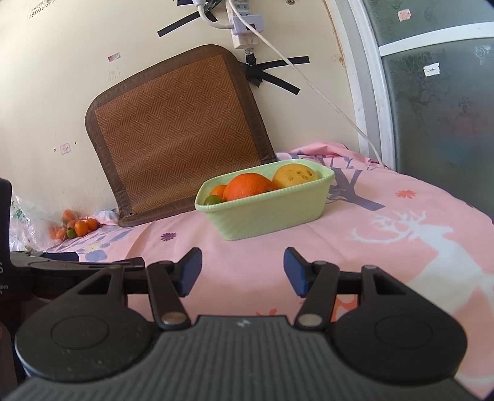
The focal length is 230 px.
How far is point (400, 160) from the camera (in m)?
0.42
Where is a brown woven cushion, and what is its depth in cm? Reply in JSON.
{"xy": [182, 123], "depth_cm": 46.1}
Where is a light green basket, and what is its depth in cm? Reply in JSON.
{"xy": [280, 209], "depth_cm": 24.8}
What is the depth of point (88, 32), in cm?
36.1
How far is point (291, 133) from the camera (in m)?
0.52
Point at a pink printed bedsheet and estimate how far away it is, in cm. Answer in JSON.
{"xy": [383, 217], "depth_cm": 22.5}
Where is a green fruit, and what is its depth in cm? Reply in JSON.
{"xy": [211, 199], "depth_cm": 26.2}
